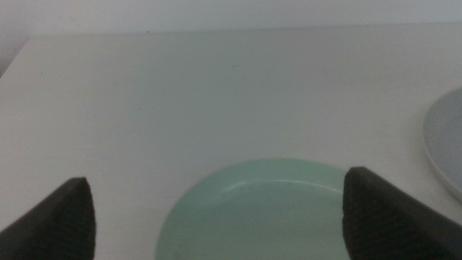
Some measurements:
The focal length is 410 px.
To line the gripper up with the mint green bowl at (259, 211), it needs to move 3.5 centimeters right.
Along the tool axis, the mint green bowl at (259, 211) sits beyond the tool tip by 16.0 centimeters.
